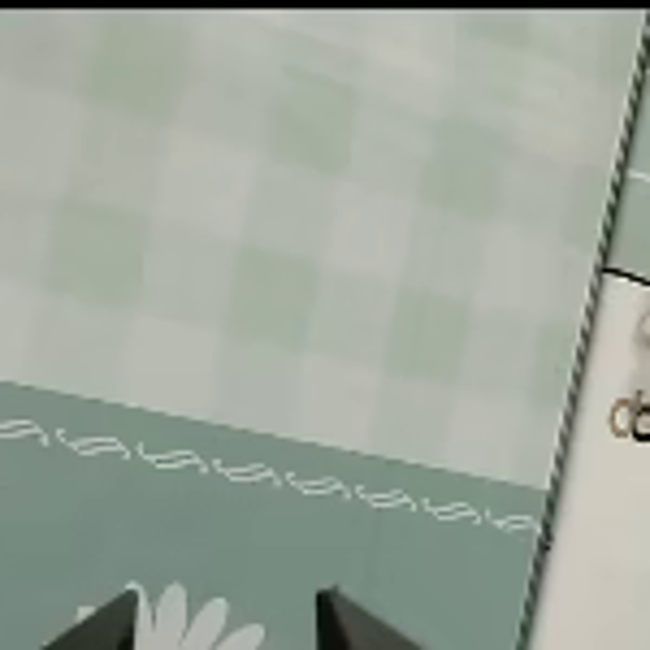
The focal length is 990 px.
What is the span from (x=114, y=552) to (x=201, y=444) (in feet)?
0.200

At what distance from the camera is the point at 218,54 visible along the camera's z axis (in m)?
0.438

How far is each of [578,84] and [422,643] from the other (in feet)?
0.930

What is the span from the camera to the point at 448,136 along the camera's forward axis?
0.485 m

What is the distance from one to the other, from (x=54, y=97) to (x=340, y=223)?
0.137 m

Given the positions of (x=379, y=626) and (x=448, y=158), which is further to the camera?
(x=448, y=158)

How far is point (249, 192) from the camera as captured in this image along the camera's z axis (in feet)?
1.457

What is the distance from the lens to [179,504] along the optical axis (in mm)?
430

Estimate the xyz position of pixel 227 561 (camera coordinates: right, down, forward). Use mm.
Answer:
(-43, 106, 439)

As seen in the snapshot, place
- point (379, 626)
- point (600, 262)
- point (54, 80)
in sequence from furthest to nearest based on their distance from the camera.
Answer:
point (600, 262), point (54, 80), point (379, 626)

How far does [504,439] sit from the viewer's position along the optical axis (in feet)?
1.645

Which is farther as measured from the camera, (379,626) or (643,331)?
(643,331)

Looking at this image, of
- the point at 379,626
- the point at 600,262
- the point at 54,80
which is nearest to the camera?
the point at 379,626

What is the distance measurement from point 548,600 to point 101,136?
1.036 feet

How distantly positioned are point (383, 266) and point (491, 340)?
69 mm

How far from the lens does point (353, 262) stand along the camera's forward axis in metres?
0.465

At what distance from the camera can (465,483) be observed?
1.615ft

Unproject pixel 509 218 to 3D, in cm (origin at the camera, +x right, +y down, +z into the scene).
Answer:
(8.8, -5.0, 50.0)

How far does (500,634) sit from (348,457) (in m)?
0.128

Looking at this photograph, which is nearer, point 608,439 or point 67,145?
point 67,145

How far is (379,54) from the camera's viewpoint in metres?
0.470

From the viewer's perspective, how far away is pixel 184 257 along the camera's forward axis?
431 mm

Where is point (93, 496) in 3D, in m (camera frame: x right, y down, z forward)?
(-0.099, 0.073, 0.414)
